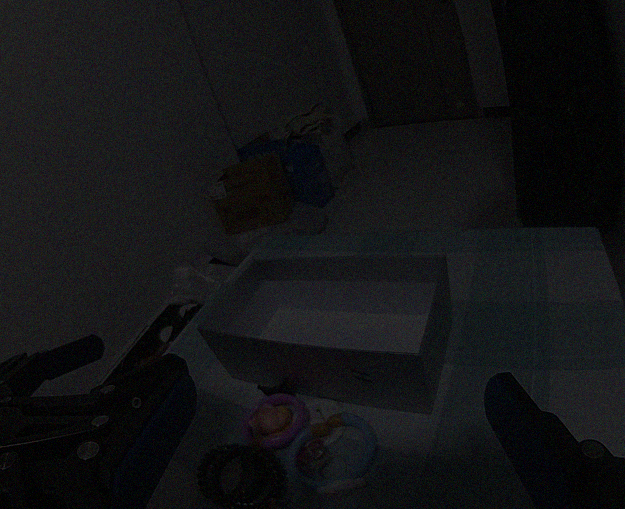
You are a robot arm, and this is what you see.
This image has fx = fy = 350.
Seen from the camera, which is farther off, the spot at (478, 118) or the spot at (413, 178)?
the spot at (478, 118)
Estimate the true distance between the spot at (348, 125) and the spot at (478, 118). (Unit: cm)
96 cm
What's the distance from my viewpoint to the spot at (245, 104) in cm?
152 cm
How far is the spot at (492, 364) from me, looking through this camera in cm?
22 cm
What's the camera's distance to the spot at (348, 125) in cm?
246 cm
